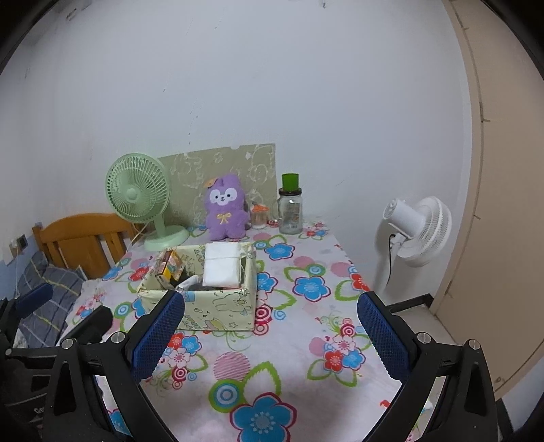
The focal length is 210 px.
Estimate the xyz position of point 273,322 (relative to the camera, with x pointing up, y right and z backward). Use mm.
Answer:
(-161, 6, -351)

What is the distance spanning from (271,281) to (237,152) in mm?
462

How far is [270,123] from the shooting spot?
64.8 cm

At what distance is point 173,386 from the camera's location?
0.745 ft

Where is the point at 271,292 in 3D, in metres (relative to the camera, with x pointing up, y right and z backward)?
(-0.125, 0.002, -0.424)

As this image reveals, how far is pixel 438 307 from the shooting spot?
0.990 metres

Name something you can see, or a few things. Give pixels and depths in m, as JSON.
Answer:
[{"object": "white floor fan", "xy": [419, 231], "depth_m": 0.626}, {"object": "purple plush toy", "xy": [224, 207], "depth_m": 0.643}, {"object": "folded white cloth", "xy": [223, 267], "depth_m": 0.383}, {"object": "pale yellow fabric box", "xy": [217, 310], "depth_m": 0.303}, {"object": "green desk fan", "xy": [142, 200], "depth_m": 0.502}]

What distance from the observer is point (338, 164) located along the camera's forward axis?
0.721 m

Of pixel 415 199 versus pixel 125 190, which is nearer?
pixel 125 190

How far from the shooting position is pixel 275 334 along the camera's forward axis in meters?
0.326

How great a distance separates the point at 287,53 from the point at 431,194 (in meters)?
0.888

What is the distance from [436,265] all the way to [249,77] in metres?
1.385

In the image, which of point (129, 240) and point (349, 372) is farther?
point (129, 240)

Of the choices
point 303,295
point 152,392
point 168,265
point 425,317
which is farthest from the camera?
point 425,317

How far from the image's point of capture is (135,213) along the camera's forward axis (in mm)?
515

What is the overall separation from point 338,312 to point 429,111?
955mm

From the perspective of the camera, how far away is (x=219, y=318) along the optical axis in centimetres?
31.1

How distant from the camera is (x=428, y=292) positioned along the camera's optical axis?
108.5 cm
